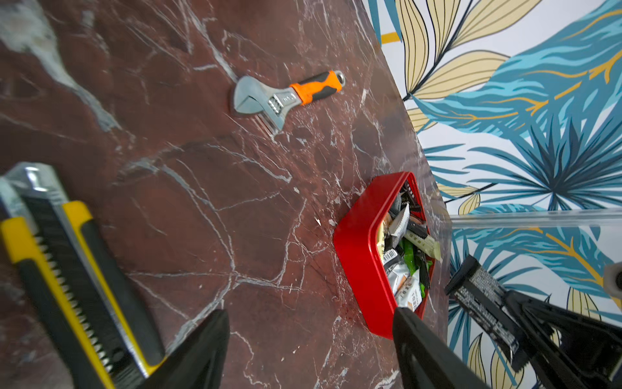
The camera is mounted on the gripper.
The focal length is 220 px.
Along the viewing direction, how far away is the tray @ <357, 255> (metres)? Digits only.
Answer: 0.267
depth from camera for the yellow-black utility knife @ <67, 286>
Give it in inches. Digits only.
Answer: 4.3
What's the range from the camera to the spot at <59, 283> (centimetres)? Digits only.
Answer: 10.8
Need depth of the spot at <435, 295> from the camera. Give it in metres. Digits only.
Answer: 0.587
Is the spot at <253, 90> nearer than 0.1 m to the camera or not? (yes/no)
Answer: no
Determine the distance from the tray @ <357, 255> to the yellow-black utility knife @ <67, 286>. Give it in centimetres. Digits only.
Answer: 24.1
